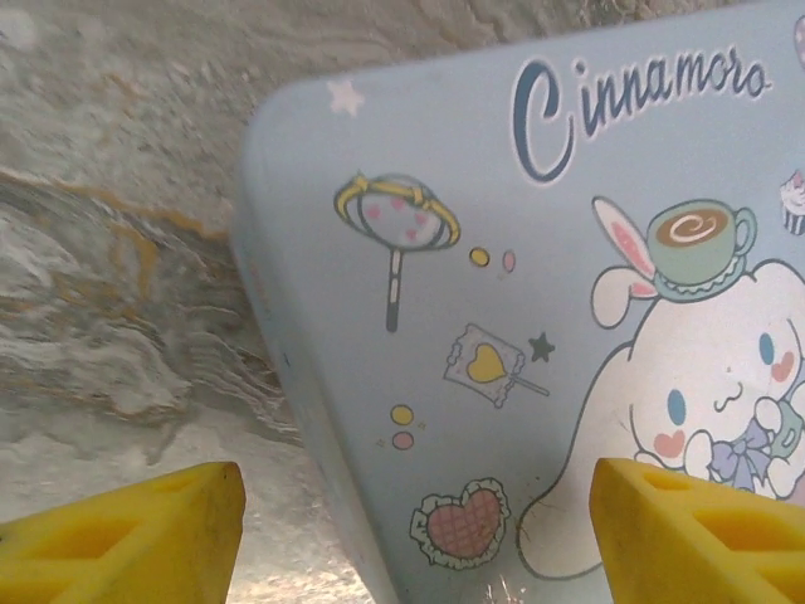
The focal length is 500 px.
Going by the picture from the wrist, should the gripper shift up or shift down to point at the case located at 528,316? up
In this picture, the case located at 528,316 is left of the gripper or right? right
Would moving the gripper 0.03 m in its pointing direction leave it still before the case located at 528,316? nope
